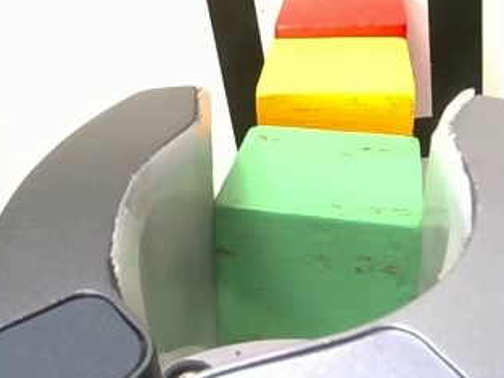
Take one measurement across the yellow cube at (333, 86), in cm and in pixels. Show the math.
Physical span ≈ 4.0 cm
Endpoints: (258, 86), (414, 86)
Span in the image = 414 − 258 = 156 px
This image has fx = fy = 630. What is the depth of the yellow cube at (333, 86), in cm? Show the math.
Distance = focal length × physical span / span in the image = 630 × 4.0 / 156 = 16.2 cm
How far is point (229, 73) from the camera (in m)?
0.252
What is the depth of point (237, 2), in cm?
23.7
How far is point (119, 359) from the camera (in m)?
0.066
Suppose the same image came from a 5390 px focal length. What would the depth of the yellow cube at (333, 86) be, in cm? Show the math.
Distance = focal length × physical span / span in the image = 5390 × 4.0 / 156 = 138.2 cm
